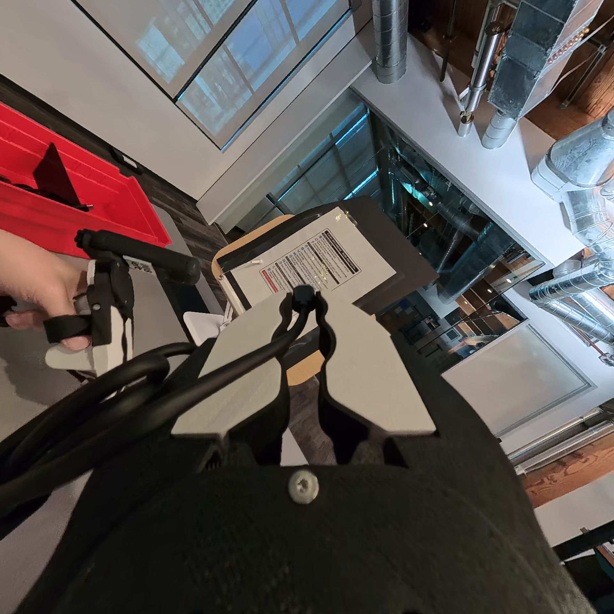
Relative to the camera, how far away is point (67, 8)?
69.14 inches

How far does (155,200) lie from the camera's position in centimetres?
258.2

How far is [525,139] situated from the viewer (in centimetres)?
236.9

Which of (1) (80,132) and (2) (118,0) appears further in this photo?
(1) (80,132)

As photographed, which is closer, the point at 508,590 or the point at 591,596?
the point at 508,590

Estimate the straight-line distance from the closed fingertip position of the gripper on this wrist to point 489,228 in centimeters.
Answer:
425.5

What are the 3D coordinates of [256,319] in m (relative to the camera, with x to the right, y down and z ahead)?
(-0.020, 0.005, 0.105)

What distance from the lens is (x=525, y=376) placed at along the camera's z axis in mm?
3309

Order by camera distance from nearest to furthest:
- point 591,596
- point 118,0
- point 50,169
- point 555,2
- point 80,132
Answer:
point 50,169 < point 555,2 < point 591,596 < point 118,0 < point 80,132

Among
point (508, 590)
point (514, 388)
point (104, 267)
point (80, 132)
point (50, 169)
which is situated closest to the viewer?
point (508, 590)

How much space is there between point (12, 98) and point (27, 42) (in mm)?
380

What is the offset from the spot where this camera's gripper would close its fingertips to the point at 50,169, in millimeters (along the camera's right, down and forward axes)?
(-447, -234, 306)

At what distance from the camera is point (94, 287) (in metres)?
0.250

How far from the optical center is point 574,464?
6.672ft

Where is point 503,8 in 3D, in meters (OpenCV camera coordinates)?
(1.396, -2.122, 1.829)

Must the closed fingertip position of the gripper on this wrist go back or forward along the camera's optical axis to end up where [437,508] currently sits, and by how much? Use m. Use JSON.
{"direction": "back", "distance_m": 0.098}

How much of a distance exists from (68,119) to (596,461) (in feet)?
16.770

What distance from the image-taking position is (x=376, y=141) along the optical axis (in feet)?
15.242

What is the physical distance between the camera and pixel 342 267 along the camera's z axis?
538mm

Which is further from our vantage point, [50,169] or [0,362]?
[50,169]

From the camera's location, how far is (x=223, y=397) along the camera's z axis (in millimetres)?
73

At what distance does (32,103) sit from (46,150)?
255.6cm

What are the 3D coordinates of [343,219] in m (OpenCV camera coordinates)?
(0.081, -0.193, 0.570)

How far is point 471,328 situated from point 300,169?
143.63 inches

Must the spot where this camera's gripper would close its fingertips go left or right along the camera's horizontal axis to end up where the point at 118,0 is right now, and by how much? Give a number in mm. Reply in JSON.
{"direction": "left", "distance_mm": 1375}

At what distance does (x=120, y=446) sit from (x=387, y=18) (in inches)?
138.71

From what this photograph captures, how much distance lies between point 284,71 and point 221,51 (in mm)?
753
